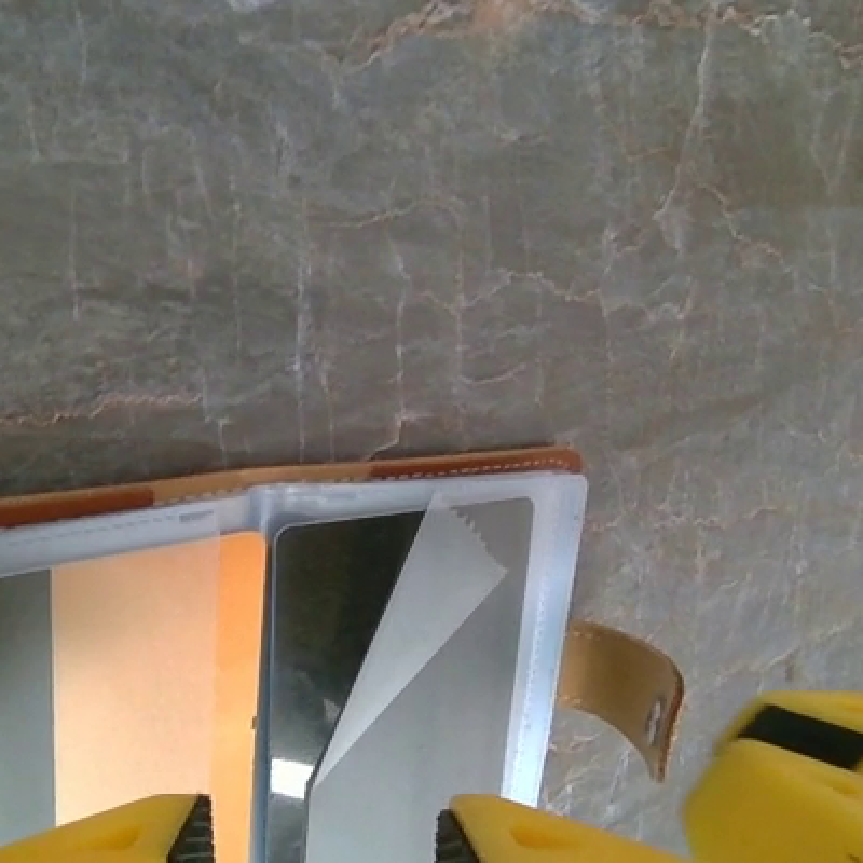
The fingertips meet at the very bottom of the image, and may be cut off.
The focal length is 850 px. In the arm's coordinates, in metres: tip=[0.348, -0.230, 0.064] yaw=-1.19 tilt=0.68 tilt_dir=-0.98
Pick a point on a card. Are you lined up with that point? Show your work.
Card: at (98, 713)
Spot straight below the gripper: (155, 692)
Error right in the image ≈ -0.009 m
Error up in the image ≈ 0.000 m
Image right, in the arm's axes = (cos(yaw), sin(yaw)) = (cos(-1.19), sin(-1.19)) = (0.372, -0.928)
Image up, in the arm's axes = (-sin(yaw), cos(yaw)) = (0.928, 0.372)
Move = error right · image right + error up · image up = -0.009 · (0.372, -0.928) + 0.000 · (0.928, 0.372) = (-0.003, 0.008) m
Target = tip + move = (0.348, -0.230) + (-0.003, 0.008) = (0.345, -0.222) m
Length of the move = √((-0.003)² + 0.008²) = 0.009 m
Lined up (within 0.02 m)? 0.009 < 0.02, so yes
